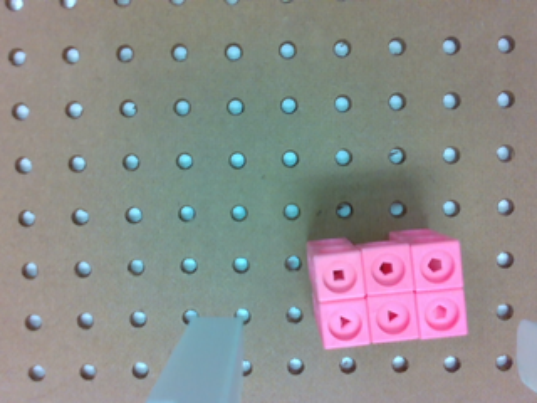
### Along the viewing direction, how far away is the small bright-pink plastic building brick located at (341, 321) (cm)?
21.3 centimeters

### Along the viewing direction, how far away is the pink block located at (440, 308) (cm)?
21.3 centimeters

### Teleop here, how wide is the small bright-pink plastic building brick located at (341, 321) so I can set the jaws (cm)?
2.0 centimeters

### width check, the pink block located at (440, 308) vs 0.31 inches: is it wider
yes

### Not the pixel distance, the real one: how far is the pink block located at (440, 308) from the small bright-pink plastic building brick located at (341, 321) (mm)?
41 millimeters

